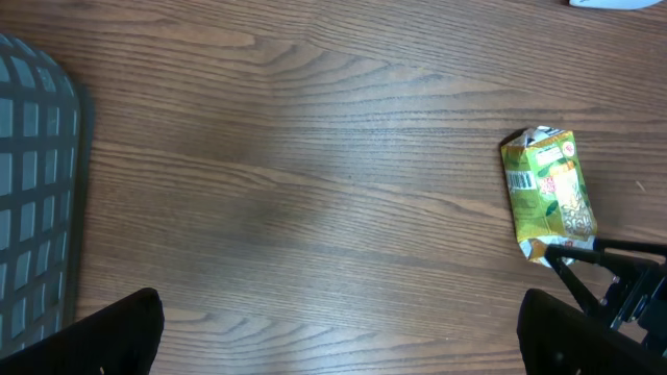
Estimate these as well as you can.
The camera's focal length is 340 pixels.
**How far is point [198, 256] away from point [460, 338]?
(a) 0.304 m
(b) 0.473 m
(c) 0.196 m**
a

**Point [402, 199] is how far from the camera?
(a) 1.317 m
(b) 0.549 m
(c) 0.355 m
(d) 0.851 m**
c

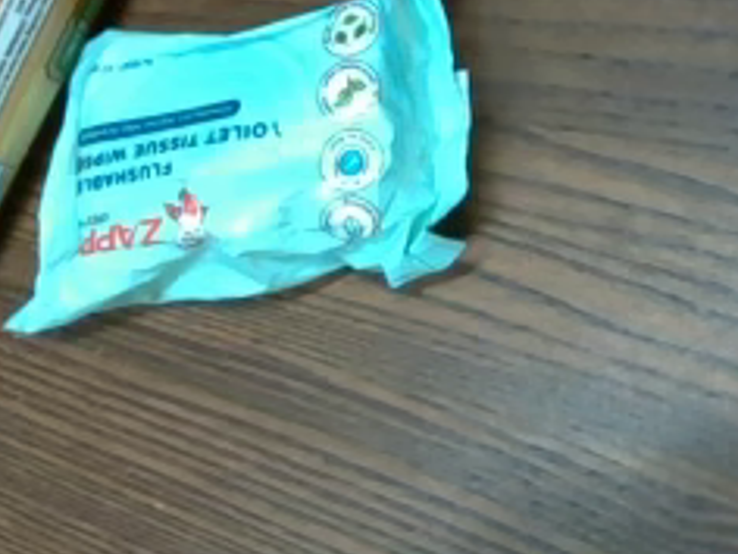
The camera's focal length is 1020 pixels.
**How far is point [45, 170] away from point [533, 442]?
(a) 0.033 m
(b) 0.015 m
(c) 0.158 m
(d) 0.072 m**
c

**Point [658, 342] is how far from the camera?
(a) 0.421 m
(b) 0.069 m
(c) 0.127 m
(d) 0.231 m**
d

